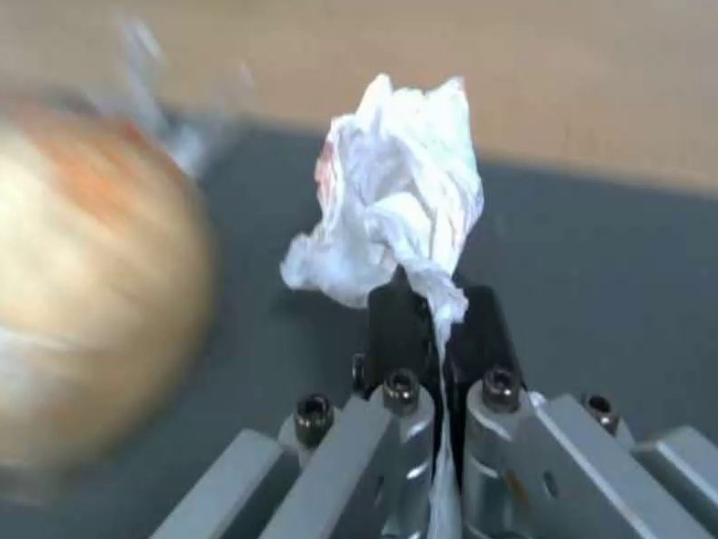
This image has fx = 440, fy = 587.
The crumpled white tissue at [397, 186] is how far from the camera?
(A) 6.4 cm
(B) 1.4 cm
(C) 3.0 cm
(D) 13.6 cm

(D)

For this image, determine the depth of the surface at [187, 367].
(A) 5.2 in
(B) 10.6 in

(A)

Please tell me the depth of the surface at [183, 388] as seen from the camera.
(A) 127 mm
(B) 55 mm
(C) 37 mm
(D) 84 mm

(A)

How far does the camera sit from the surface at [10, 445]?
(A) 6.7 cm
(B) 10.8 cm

(B)

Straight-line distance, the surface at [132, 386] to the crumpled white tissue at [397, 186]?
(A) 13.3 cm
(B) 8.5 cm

(B)

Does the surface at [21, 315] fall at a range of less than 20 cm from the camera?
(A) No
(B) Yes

(B)

